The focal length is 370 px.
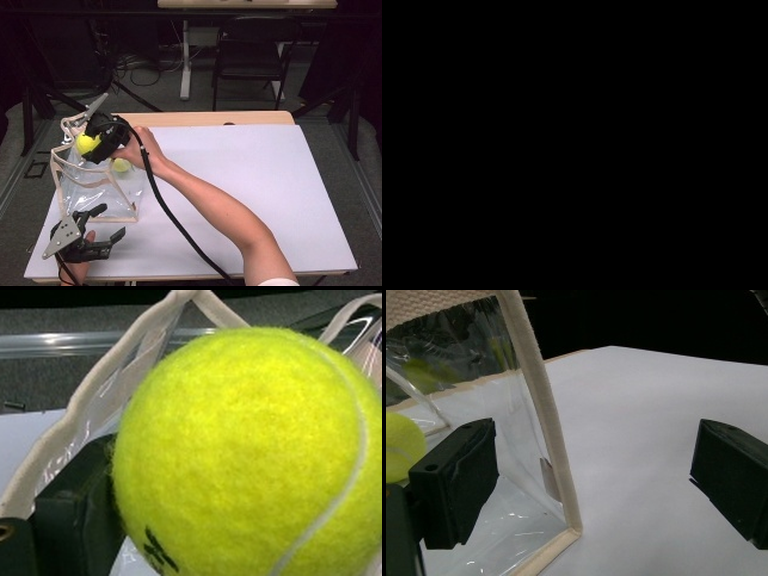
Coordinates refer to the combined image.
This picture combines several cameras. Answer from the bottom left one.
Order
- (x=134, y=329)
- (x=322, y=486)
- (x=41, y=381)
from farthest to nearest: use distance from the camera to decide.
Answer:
(x=41, y=381) > (x=134, y=329) > (x=322, y=486)

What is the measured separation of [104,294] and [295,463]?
4.381ft

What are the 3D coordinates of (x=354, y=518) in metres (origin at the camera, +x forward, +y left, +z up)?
(0.063, -0.029, -0.015)

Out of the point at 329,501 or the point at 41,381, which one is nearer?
the point at 329,501

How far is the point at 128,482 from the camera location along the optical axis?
75 mm

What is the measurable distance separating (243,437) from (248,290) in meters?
1.369

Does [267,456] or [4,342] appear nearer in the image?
[267,456]

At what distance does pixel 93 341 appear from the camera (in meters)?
1.227

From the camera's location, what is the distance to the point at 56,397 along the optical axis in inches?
44.47

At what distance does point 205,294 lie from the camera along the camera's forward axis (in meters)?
0.177

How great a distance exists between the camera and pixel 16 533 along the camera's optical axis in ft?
0.220

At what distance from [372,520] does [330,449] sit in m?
0.017

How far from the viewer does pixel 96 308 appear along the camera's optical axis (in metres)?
1.318

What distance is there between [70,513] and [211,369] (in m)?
0.038

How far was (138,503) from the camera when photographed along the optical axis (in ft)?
0.242

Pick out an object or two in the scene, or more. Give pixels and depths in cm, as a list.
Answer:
- close tennis ball (257, 470): 6.2 cm

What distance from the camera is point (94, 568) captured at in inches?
2.96

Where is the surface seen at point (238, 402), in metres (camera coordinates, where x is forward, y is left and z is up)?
(0.064, -0.009, 0.005)
